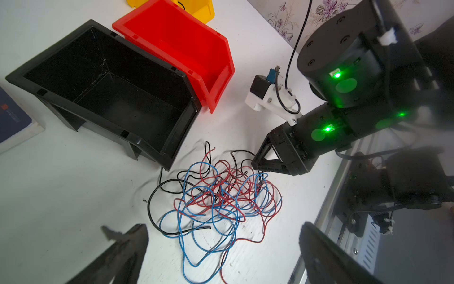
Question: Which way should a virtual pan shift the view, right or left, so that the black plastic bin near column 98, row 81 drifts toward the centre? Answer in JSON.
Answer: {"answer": "left"}

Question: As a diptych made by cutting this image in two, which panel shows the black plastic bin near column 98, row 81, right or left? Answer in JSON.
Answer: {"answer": "left"}

